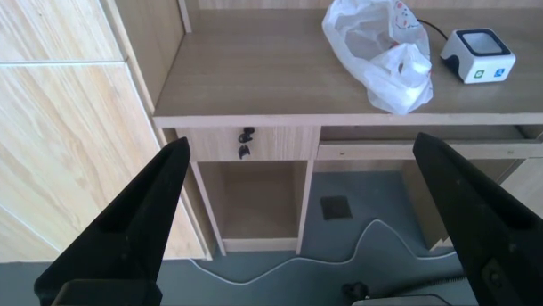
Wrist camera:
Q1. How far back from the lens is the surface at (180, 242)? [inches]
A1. 33.0 inches, roughly.

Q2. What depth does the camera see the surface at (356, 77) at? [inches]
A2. I'd say 21.1 inches.

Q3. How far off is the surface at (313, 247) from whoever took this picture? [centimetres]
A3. 101.0 centimetres or so.

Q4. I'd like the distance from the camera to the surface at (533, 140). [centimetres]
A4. Looks like 61.2 centimetres.

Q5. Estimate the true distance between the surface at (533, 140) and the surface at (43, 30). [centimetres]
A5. Just about 88.8 centimetres.

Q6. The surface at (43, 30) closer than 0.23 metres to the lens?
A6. No

